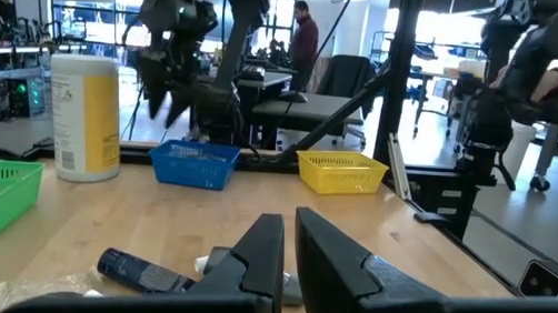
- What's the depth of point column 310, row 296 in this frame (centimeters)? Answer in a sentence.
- In camera coordinates, point column 310, row 296 has a depth of 8.7 cm.
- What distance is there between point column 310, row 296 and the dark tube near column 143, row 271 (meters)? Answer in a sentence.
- Going straight from point column 310, row 296 to the dark tube near column 143, row 271 covers 0.314 m.
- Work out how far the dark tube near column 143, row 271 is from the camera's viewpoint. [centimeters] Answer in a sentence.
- From the viewpoint of this photo, the dark tube near column 143, row 271 is 35.3 cm away.
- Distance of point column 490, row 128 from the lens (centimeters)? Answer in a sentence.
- The distance from the camera to point column 490, row 128 is 77.2 cm.
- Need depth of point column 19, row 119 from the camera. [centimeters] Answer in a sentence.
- Point column 19, row 119 sits 352.5 cm from the camera.
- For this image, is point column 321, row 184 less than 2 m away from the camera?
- yes
